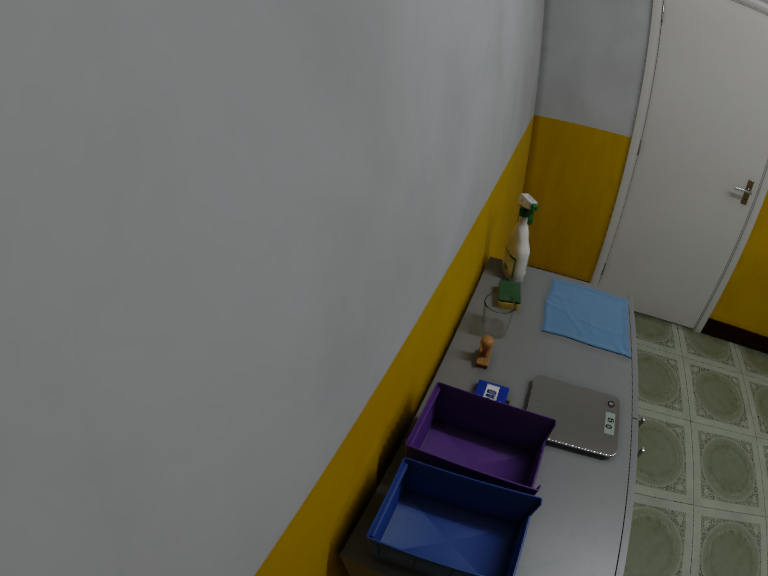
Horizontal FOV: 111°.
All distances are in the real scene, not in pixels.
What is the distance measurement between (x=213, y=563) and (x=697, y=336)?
284.9cm

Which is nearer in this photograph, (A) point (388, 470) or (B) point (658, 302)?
(A) point (388, 470)

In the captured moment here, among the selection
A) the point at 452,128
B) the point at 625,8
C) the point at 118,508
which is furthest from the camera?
the point at 625,8

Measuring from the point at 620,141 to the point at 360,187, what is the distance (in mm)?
2026

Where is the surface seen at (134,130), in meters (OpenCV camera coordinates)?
(-0.104, -0.066, 0.134)

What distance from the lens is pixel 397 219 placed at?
0.441 meters

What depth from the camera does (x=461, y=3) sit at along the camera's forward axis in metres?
0.447

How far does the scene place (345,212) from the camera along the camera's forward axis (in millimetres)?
326

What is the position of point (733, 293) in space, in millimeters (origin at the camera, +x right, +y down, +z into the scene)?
(2206, 35, 1820)

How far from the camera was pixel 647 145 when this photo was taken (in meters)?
1.688

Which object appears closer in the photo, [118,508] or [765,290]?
[118,508]

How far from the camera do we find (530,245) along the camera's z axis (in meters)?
2.359

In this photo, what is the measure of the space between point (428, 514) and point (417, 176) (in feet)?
1.844

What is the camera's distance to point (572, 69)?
166.0 centimetres

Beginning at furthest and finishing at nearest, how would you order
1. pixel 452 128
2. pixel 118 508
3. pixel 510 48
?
pixel 510 48 → pixel 452 128 → pixel 118 508

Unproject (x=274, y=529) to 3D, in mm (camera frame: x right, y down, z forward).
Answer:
(-113, 249, 347)

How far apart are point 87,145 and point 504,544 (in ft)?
2.453

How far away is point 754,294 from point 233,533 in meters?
2.883

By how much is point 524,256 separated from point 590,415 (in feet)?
1.657

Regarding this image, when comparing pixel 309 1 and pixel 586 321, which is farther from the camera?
pixel 586 321

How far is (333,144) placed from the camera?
280 mm

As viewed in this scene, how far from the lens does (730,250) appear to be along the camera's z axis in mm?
1713

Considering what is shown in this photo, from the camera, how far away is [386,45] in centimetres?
30.5
